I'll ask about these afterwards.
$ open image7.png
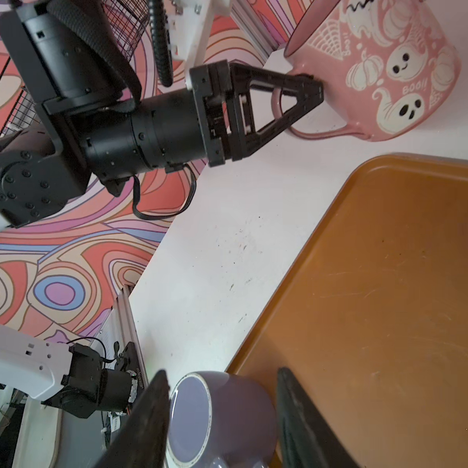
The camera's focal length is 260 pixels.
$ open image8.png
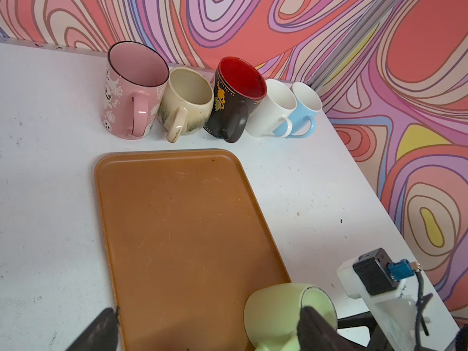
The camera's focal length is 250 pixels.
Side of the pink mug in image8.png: left.
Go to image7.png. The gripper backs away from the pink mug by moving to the left.
